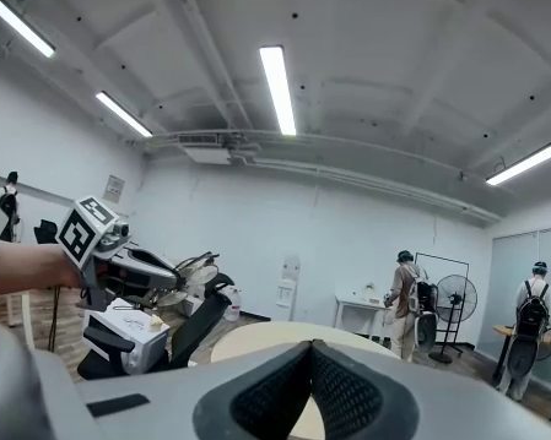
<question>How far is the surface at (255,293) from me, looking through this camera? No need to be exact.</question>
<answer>315 centimeters</answer>
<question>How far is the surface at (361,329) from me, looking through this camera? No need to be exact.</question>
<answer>263 centimeters</answer>
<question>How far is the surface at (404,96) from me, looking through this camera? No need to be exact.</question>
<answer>201 centimeters</answer>
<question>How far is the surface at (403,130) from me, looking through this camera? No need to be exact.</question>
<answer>254 centimeters</answer>
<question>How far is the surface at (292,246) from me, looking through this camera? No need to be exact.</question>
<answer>320 centimeters</answer>
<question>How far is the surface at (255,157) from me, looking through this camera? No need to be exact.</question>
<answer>316 centimeters</answer>
